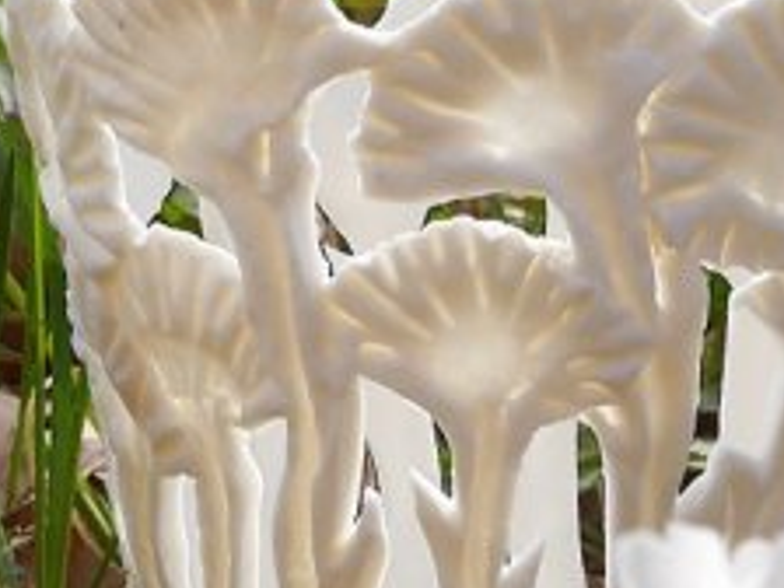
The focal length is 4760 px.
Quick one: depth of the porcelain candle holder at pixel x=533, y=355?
42.1 centimetres
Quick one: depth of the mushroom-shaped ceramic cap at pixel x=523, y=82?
41.0 centimetres
